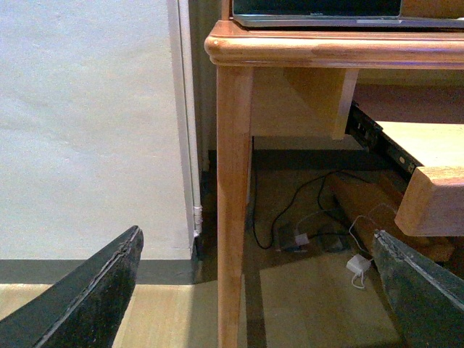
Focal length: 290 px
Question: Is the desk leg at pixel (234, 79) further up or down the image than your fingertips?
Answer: up

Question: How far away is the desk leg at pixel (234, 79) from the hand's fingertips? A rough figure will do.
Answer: 23 centimetres

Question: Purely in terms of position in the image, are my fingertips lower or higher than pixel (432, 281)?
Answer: higher

